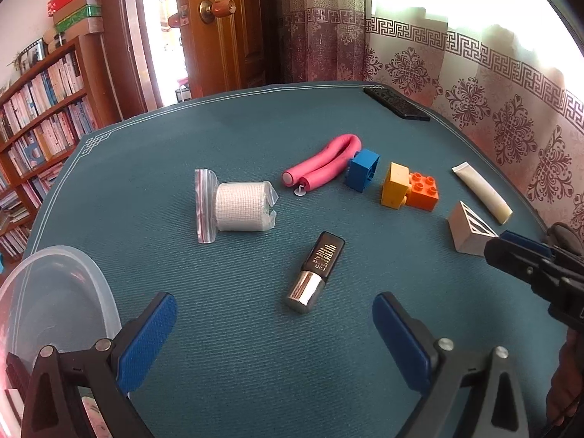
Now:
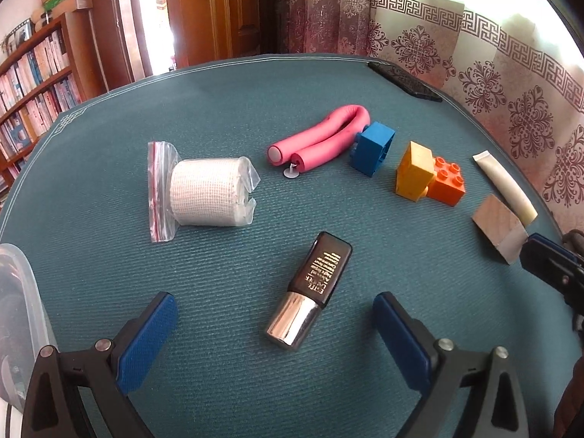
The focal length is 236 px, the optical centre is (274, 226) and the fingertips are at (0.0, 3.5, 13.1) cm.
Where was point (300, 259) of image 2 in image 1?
[308, 251]
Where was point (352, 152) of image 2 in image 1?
[346, 174]
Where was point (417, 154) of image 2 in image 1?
[396, 172]
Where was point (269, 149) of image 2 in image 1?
[283, 174]
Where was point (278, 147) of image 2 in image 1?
[290, 172]
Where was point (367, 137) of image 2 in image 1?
[356, 162]
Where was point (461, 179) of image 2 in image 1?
[435, 189]
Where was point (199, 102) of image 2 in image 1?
[219, 132]
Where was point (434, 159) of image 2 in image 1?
[411, 174]
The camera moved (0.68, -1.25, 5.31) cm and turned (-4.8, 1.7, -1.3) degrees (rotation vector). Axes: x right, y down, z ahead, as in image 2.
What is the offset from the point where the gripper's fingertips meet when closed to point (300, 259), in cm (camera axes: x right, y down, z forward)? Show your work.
Match in image 1: (308, 251)
Lens distortion: small
With the camera's turn undone = (308, 251) rotated by (4.8, -1.7, 1.3) degrees = (300, 232)
Disparity in y = 232 - 259 = -27 px
Pixels from centre = 232 - 226 = 6 px
Depth = (focal length * move down - pixels from centre * move ahead) / disparity = (236 * (-1.25) - 6 * 5.31) / (-27) = (-295 - 31.86) / (-27) = -326.86 / (-27) = 12.1 cm
Right of the camera = (x - centre x) * depth / focal length = (300 - 274) * 12.1 / 236 = 1.3 cm
Down from the camera = (y - centre y) * depth / focal length = (259 - 226) * 12.1 / 236 = 1.7 cm
From the fingertips = (right, down, depth) - fingertips = (1.3, 1.7, 12.1) - (0.0, 3.5, 13.1) = (1.3, -1.8, -1.0) cm
Would closing now pinch that exact spot? no
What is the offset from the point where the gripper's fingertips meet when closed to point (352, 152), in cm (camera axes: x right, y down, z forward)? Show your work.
Match in image 1: (346, 174)
Lens distortion: small
With the camera's turn undone = (346, 174) rotated by (4.8, -1.7, 1.3) degrees = (341, 155)
Disparity in x = 341 - 352 = -11 px
Pixels from centre = 341 - 274 = 67 px
Depth = (focal length * move right - pixels from centre * move ahead) / disparity = (236 * 0.68 - 67 * 5.31) / (-11) = (160.48 - 355.77) / (-11) = -195.29 / (-11) = 17.8 cm
Right of the camera: about 6.4 cm
Down from the camera: about -6.0 cm
From the fingertips = (right, down, depth) - fingertips = (6.4, -6.0, 17.8) - (0.0, 3.5, 13.1) = (6.4, -9.5, 4.7) cm
Would closing now pinch that exact spot? no
